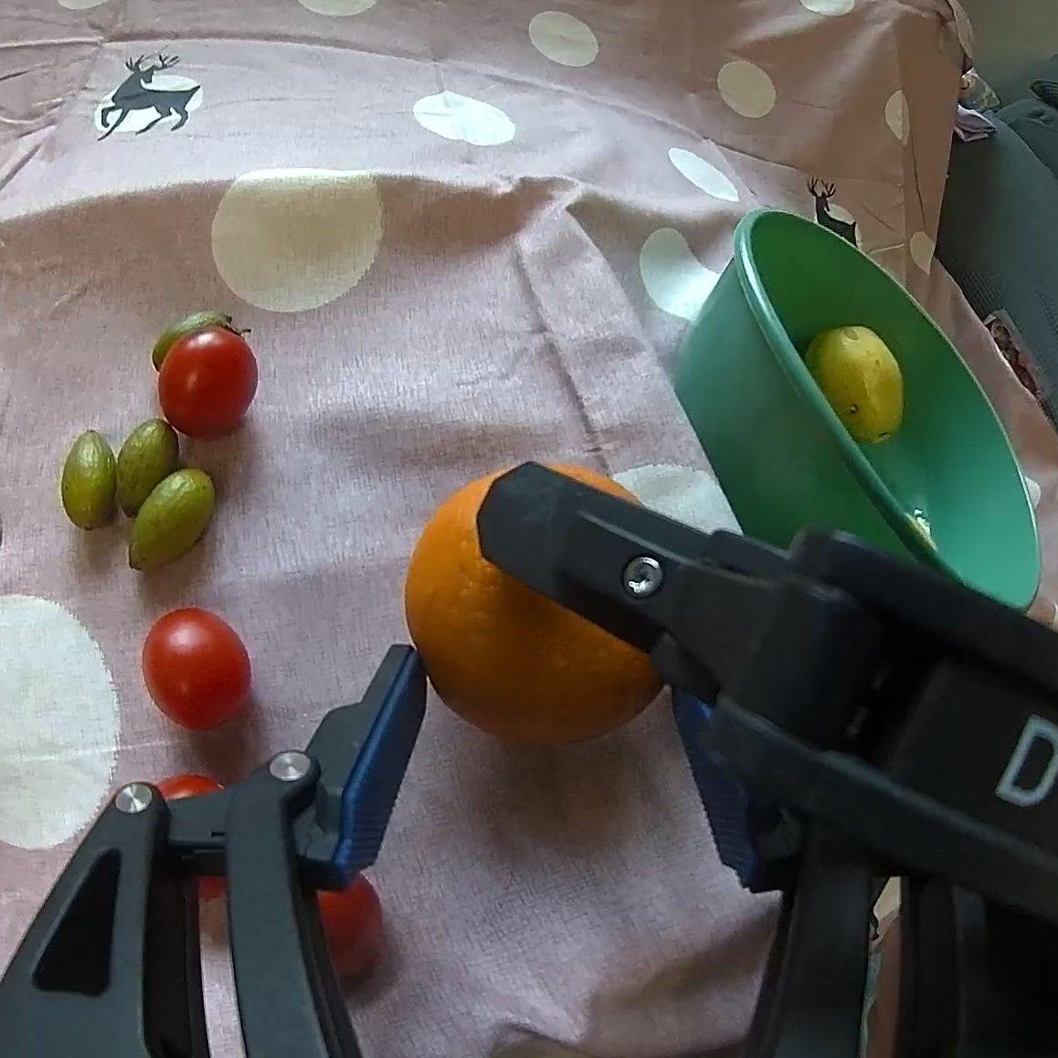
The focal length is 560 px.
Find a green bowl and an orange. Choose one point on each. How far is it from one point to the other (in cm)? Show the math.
Green bowl: at (790, 470), depth ≈ 15.7 cm
Orange: at (511, 660), depth ≈ 10.2 cm
Difference in the image plane ≈ 8.8 cm
Depth difference = 15.7 − 10.2 = 5.5 cm
Distance = √(difference in the image plane² + depth difference²) = √(8.8² + 5.5²) = 10.4 cm
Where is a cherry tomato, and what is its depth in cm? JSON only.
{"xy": [206, 375], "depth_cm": 13.1}
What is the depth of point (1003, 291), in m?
0.50
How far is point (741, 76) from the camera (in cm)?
41.4
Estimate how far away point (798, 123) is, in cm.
43.3
